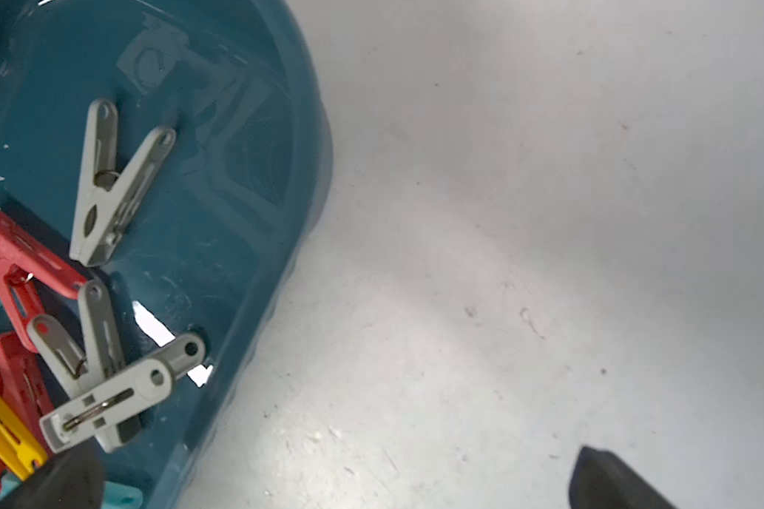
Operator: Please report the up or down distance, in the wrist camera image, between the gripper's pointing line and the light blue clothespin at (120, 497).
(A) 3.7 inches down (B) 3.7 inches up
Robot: A
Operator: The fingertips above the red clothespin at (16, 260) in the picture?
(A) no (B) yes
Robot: A
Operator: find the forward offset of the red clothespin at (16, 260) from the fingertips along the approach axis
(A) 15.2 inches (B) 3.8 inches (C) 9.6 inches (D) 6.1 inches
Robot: B
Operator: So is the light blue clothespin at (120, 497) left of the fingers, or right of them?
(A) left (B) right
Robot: A
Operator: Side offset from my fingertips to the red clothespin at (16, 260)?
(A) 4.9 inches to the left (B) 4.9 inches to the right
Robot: A
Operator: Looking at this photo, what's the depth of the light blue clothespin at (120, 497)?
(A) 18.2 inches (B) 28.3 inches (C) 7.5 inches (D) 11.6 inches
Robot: C
